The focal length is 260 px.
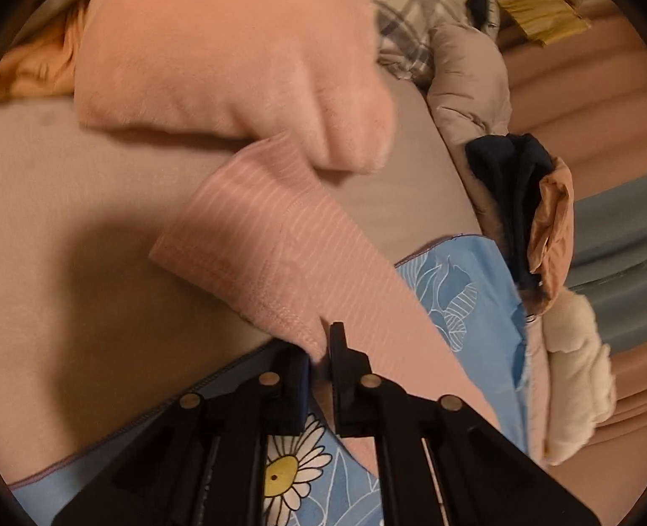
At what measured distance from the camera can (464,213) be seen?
349 mm

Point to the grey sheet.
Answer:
(73,225)

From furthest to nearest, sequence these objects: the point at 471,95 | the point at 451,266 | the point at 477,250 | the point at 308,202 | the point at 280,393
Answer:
the point at 471,95, the point at 477,250, the point at 451,266, the point at 308,202, the point at 280,393

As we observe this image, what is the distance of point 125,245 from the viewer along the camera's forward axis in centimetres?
9.0

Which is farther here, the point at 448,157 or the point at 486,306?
the point at 448,157

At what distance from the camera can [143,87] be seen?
7.3 centimetres

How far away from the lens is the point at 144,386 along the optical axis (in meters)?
0.080

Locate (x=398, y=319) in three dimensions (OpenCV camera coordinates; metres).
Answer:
(0.053, 0.040, 0.175)

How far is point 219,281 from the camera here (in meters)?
0.107

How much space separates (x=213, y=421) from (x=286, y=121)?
0.132m

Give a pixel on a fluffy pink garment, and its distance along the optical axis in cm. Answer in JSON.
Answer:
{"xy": [225, 70], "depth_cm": 8.4}

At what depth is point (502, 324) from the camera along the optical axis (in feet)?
1.043

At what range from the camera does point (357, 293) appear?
15.9cm

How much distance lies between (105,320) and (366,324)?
142 millimetres

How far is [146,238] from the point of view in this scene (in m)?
0.097

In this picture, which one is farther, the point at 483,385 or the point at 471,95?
the point at 471,95

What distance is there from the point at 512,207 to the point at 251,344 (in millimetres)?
419

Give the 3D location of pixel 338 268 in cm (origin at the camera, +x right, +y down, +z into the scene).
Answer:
(0.9, 0.3, 15.4)

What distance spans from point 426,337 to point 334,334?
112 millimetres
